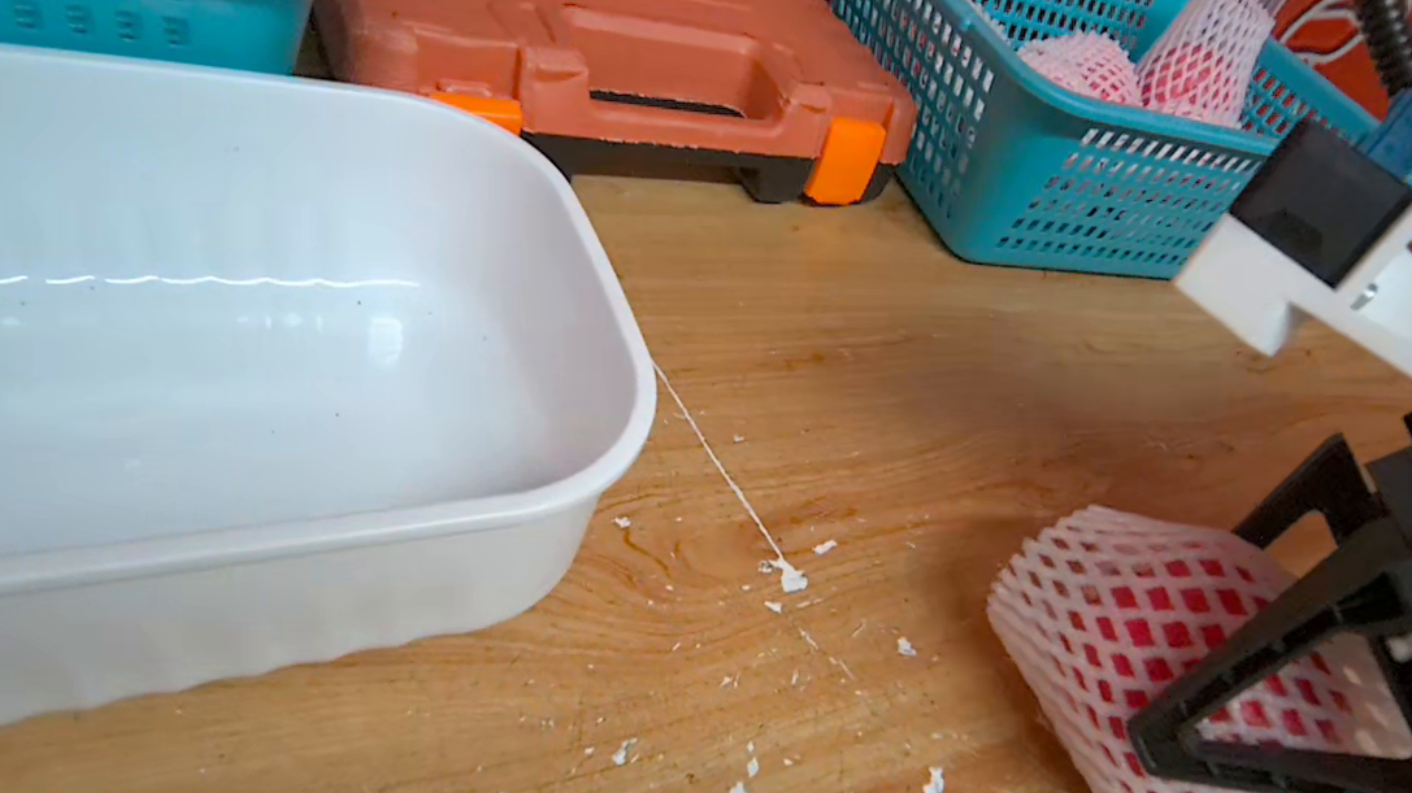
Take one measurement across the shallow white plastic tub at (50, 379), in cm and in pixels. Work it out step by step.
Physical span ≈ 16.1 cm
Edge pixels: (85, 56), (85, 705)
Span in pixels = 705 - 56 = 649 px
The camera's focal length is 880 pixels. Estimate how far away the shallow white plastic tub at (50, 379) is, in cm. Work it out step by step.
Distance = focal length * physical span / span in pixels = 880 * 16.1 / 649 = 21.8 cm
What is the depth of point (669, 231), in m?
0.396
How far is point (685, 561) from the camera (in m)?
0.278
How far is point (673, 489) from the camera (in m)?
0.296
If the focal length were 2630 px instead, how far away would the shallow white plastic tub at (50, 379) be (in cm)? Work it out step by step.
Distance = focal length * physical span / span in pixels = 2630 * 16.1 / 649 = 65.2 cm
